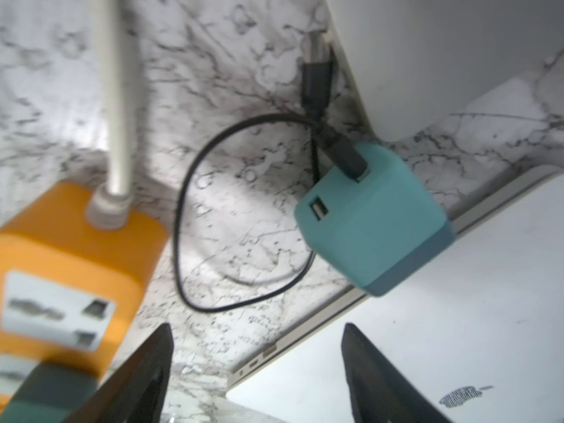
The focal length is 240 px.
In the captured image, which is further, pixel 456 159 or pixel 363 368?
pixel 456 159

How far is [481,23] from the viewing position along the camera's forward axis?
0.075 m

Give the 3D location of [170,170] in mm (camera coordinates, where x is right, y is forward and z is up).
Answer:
(-45, 91, 16)

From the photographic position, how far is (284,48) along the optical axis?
0.078 meters

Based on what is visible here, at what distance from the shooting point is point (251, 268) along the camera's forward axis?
0.125m

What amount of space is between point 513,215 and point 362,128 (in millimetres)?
79

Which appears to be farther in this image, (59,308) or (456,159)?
(456,159)

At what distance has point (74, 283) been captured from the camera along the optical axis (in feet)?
0.240

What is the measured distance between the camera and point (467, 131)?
105mm

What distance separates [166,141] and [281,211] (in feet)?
0.181

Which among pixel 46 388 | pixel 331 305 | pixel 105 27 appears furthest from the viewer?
pixel 331 305

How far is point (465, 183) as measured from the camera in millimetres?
119

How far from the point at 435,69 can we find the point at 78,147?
0.413 ft

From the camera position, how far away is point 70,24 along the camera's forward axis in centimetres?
6.5

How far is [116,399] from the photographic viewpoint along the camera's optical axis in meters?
0.058

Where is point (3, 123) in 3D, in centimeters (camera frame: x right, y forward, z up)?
(-9.8, 7.3, 2.9)

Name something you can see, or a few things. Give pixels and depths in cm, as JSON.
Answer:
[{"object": "orange power strip", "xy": [65, 238], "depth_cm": 7.0}, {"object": "laptop", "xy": [478, 311], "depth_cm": 14.8}]

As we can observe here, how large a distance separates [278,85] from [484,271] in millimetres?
134
